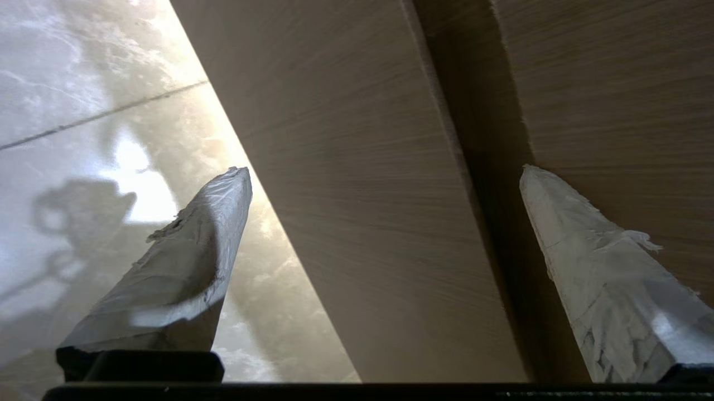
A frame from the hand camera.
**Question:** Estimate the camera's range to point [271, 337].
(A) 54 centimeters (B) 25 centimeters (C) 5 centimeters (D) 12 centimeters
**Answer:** A

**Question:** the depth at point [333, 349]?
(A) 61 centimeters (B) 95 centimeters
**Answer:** A

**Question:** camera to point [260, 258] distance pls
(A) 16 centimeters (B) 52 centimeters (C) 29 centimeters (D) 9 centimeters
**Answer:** B

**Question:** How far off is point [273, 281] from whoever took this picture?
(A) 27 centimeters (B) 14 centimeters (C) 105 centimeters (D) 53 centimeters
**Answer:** D

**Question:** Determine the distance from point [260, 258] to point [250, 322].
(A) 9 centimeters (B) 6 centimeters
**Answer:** A

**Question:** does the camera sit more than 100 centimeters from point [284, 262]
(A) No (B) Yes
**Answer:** A

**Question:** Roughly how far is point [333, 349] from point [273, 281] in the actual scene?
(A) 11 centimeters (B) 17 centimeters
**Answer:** B

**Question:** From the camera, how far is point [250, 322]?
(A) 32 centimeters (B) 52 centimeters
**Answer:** B

